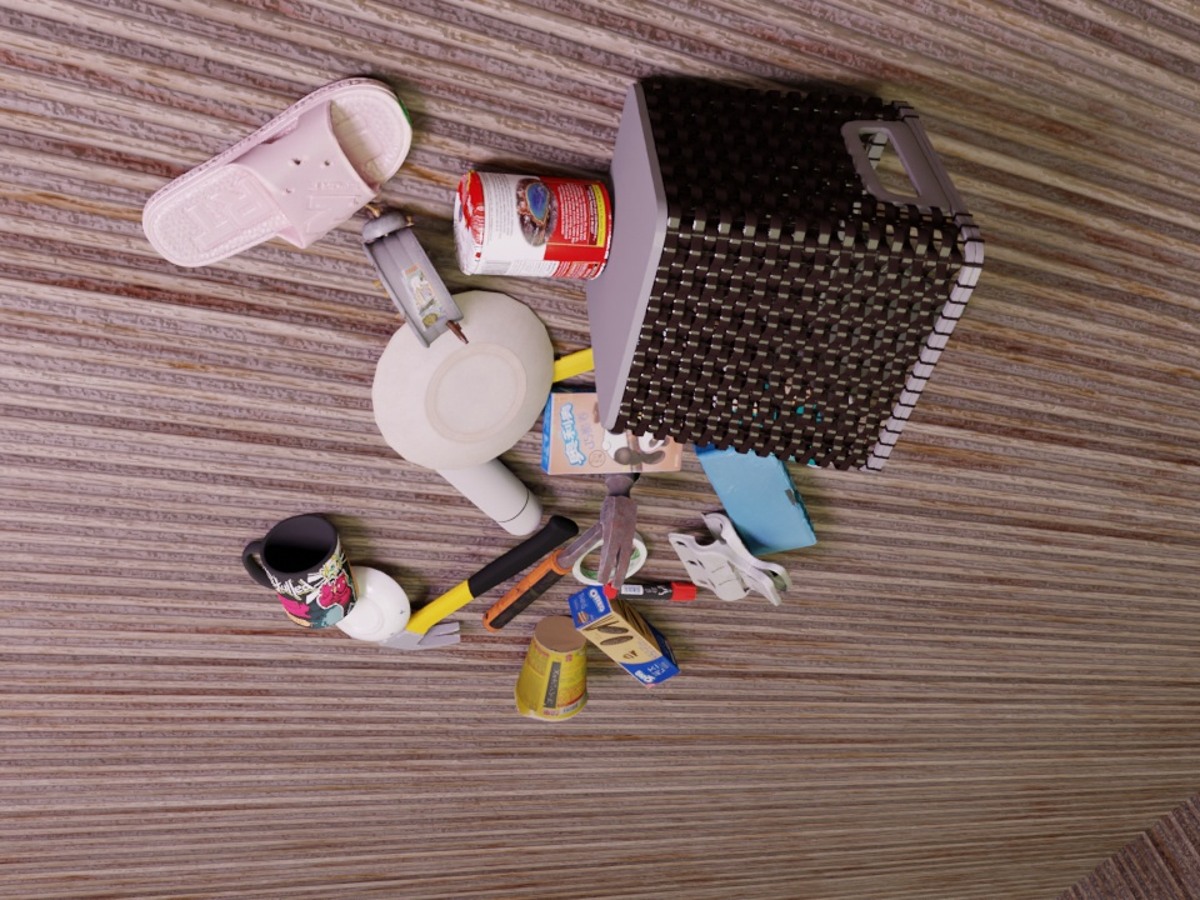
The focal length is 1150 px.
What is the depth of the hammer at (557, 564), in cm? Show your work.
Opposite edges: (636, 473), (492, 631)
True size across the line of sight ≈ 24.7 cm
Apparent size = sqrt((636 - 492)^2 + (631 - 473)^2) = 214 px
Depth = focal length * true size / apparent size = 1150 * 24.7 / 214 = 132.7 cm
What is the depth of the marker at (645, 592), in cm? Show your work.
Opposite edges: (605, 591), (697, 591)
True size across the line of sight ≈ 11.8 cm
Apparent size = 697 - 605 = 92 px
Depth = focal length * true size / apparent size = 1150 * 11.8 / 92 = 147.5 cm
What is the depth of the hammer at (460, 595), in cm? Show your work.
Opposite edges: (371, 638), (578, 529)
True size across the line of sight ≈ 27.2 cm
Apparent size = sqrt((578 - 371)^2 + (638 - 529)^2) = 234 px
Depth = focal length * true size / apparent size = 1150 * 27.2 / 234 = 133.7 cm
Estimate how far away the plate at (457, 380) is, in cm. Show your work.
Opposite edges: (372, 381), (552, 381)
True size across the line of sight ≈ 17.3 cm
Apparent size = 552 - 372 = 180 px
Depth = focal length * true size / apparent size = 1150 * 17.3 / 180 = 110.5 cm
